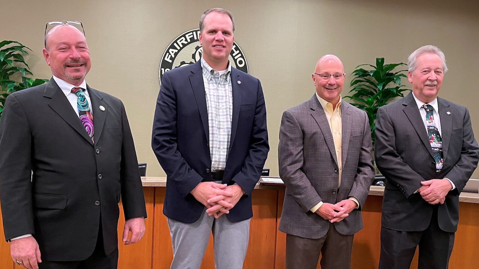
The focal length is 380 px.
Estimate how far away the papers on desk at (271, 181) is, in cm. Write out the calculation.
Edges: (259, 180), (283, 181)
True size ~ 16.6 cm
Size in the image = sqrt((283 - 259)**2 + (181 - 180)**2) = 24 px
Depth = focal length * true size / size in the image = 380 * 16.6 / 24 = 262.8 cm
